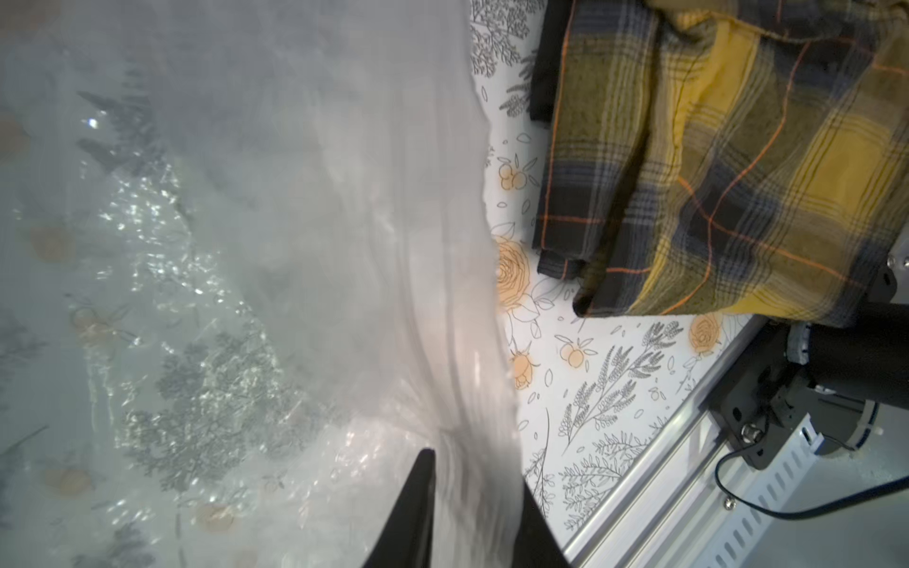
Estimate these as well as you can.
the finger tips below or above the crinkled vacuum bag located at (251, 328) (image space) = Below.
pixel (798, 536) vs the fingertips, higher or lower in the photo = Lower.
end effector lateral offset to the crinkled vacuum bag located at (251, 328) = 3.9 in left.
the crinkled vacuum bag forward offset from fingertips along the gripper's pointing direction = 2.5 in.
